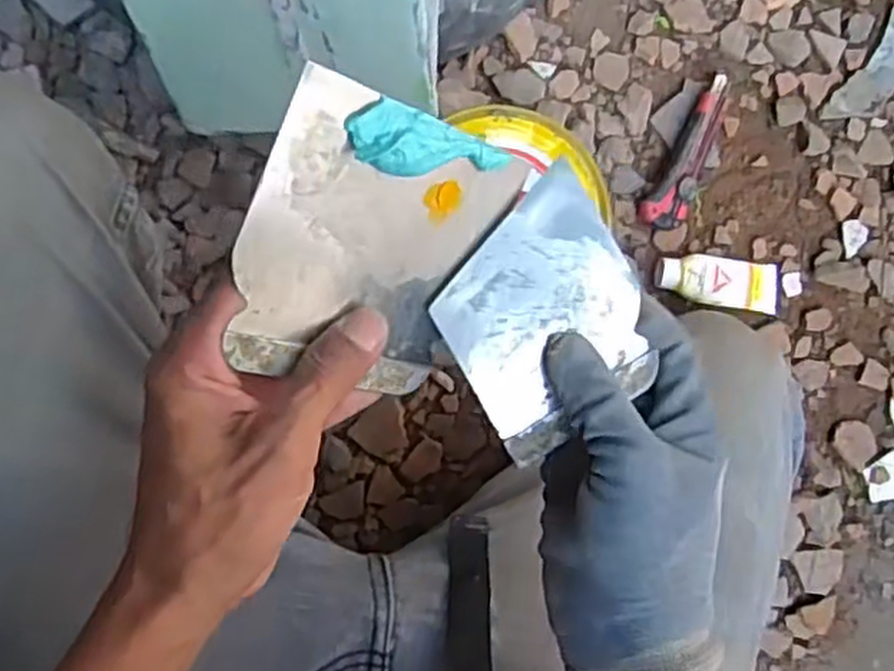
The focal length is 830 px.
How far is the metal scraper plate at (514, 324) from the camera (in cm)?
37.9
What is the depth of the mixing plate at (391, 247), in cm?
34.2
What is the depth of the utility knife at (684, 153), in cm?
74.4
